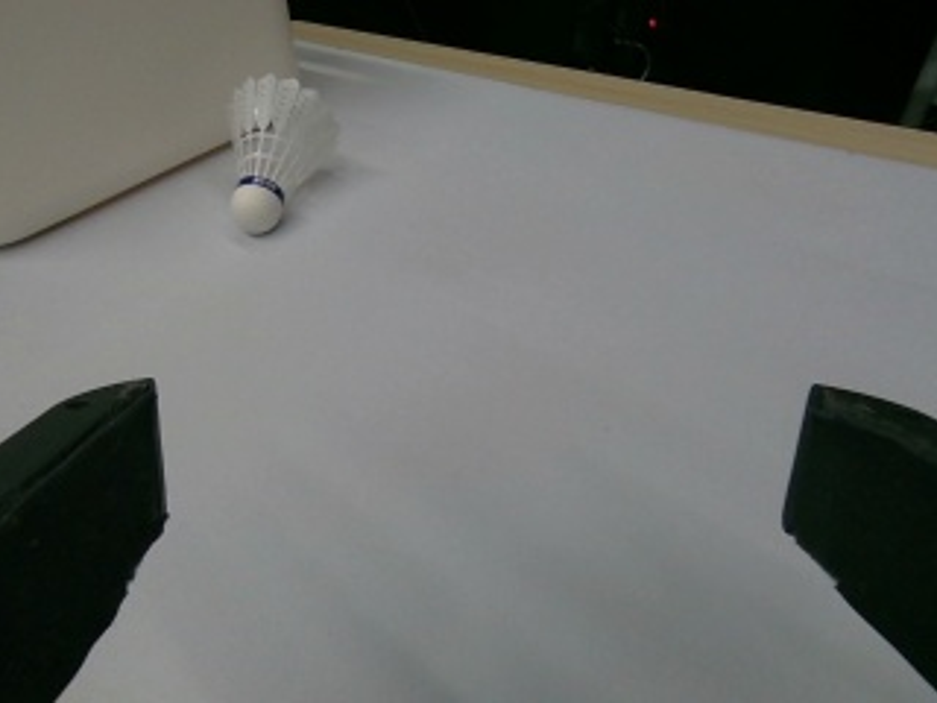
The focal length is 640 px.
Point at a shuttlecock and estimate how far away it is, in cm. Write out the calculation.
Position in the image: (273, 139)
Opposite edges: (235, 155), (329, 155)
Size in the image = 329 − 235 = 94 px
Real size ≈ 5.2 cm
Distance from the camera = focal length × real size / size in the image = 640 × 5.2 / 94 = 35.4 cm
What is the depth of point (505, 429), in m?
0.217
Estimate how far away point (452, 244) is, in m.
0.306
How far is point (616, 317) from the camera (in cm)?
25.1
